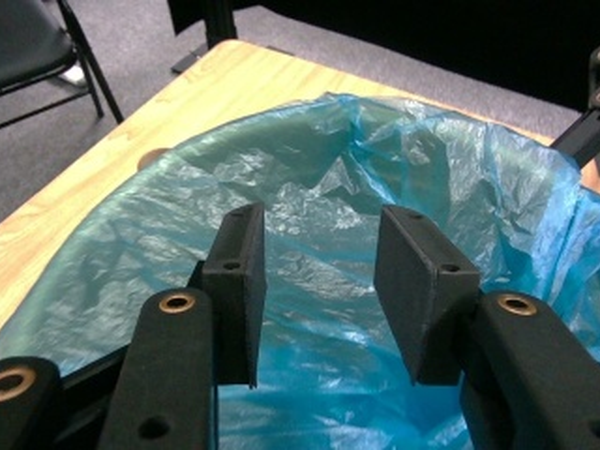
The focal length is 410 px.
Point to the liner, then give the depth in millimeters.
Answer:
(338, 167), 181 millimeters

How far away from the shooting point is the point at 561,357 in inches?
2.29

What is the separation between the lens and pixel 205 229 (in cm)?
15.6

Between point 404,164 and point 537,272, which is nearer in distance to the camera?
point 537,272

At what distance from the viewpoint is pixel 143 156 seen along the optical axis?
17.47 inches

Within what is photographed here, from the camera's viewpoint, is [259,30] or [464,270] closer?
[464,270]

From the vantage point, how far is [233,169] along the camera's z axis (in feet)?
0.56

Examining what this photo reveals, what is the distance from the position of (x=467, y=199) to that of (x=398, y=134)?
3.9cm

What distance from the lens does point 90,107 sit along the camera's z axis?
1432 millimetres

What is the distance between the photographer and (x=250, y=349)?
0.254 ft

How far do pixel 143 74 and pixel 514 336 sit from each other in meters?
1.75

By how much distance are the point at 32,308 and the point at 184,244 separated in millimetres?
51

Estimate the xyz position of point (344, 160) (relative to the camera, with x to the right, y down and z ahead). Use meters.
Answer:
(0.019, -0.028, 0.180)

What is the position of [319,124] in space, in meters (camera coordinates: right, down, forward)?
(0.008, -0.042, 0.173)

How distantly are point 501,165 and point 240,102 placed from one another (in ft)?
1.30

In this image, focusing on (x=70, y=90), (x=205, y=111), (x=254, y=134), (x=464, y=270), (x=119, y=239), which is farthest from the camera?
(x=70, y=90)

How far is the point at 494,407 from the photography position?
0.06m

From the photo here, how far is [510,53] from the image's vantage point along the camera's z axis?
3.713 ft
